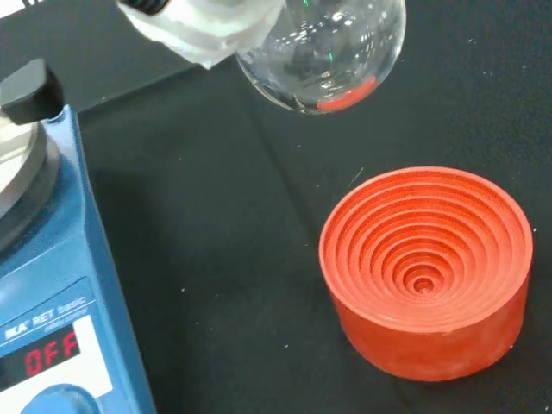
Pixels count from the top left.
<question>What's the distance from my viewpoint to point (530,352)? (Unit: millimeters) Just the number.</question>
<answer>252</answer>
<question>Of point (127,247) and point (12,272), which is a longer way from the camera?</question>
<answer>point (127,247)</answer>
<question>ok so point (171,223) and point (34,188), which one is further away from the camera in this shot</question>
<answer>point (171,223)</answer>
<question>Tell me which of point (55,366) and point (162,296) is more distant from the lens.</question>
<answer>point (162,296)</answer>
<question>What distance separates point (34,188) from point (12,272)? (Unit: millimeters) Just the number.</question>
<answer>52</answer>
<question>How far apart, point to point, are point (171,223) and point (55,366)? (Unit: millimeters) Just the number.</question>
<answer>135</answer>
